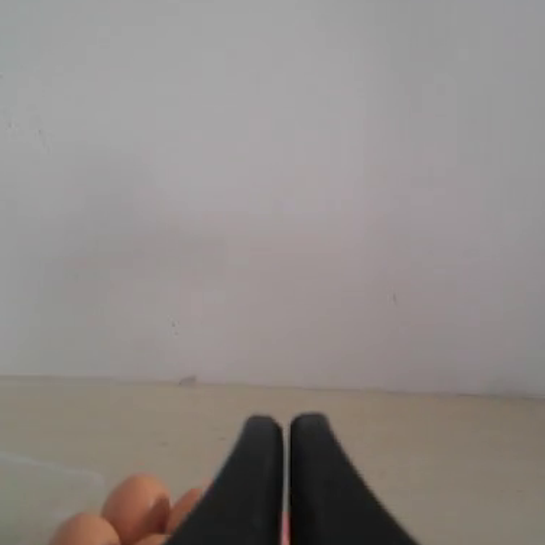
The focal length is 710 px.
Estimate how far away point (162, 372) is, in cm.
76.9
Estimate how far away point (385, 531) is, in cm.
8.1
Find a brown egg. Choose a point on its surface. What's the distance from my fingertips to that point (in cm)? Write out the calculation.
Where the fingertips would meet: pixel (289, 463), depth ≈ 12.0 cm
Brown egg: pixel (136, 509), depth ≈ 42.6 cm
Ahead = object depth - fingertip depth = 42.6 - 12.0 = 30.6 cm
Right of the fingertips ≈ -9.2 cm
Down from the fingertips ≈ 10.8 cm
Total distance = sqrt(ahead^2 + right^2 + down^2) = sqrt(30.6^2 + (-9.2)^2 + 10.8^2) = 33.7 cm
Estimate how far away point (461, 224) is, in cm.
66.2
